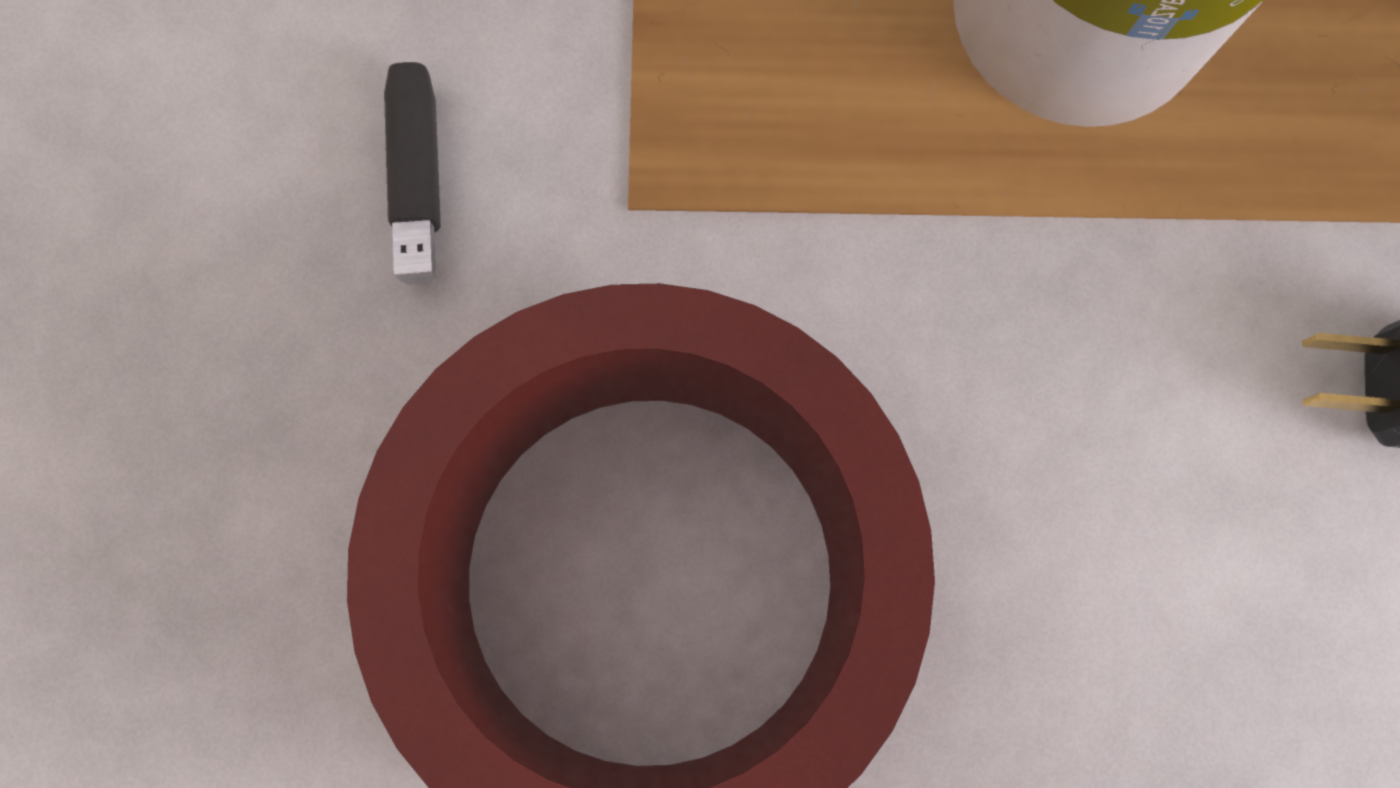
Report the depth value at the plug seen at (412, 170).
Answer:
0.250 metres
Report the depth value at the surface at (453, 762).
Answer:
0.191 metres
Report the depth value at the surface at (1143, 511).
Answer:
0.249 metres
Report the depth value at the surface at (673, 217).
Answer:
0.261 metres
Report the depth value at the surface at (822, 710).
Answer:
0.193 metres
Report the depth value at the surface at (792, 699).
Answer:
0.233 metres
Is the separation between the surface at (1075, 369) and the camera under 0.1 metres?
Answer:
no
